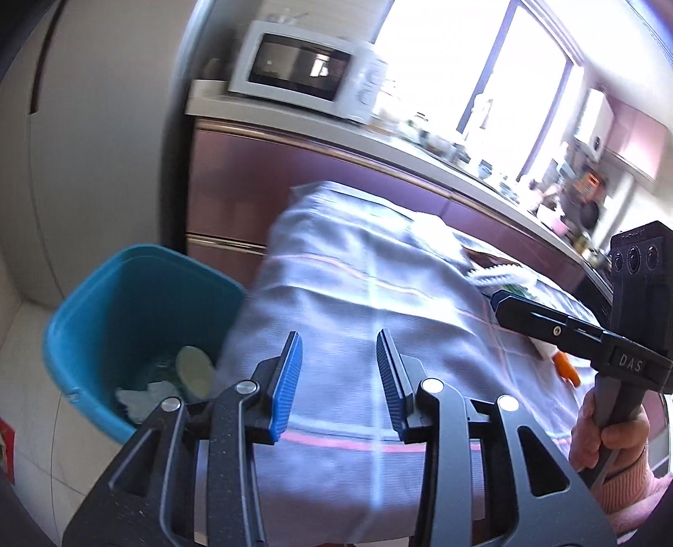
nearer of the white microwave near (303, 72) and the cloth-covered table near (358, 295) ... The cloth-covered table
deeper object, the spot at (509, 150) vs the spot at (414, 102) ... The spot at (509, 150)
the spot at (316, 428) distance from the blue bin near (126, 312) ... 28.3 cm
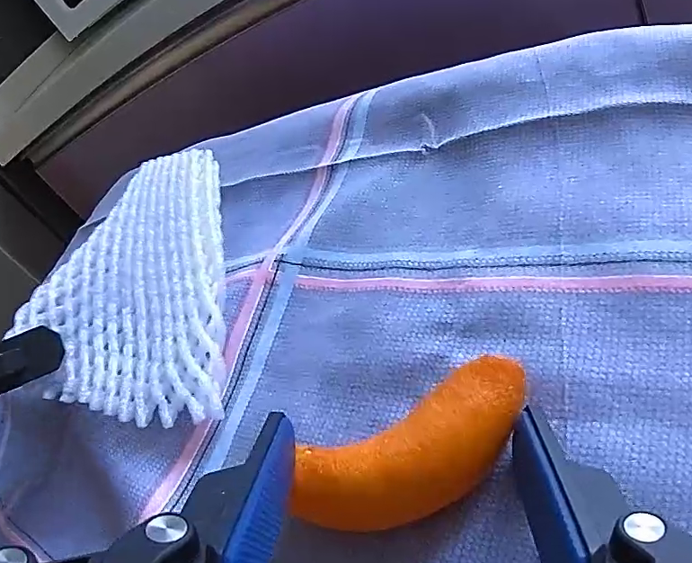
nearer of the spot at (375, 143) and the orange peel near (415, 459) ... The orange peel near (415, 459)
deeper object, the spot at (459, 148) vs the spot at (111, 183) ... The spot at (111, 183)
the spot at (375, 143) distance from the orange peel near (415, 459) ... 15.1 cm
